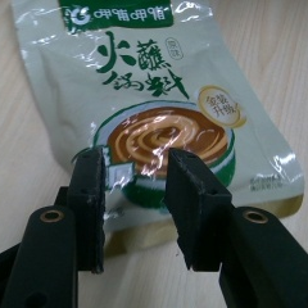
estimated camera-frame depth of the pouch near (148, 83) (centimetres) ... 15.8
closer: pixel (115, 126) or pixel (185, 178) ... pixel (185, 178)
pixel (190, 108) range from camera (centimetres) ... 14.8
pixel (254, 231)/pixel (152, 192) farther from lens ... pixel (152, 192)
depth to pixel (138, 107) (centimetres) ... 14.1
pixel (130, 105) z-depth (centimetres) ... 14.1
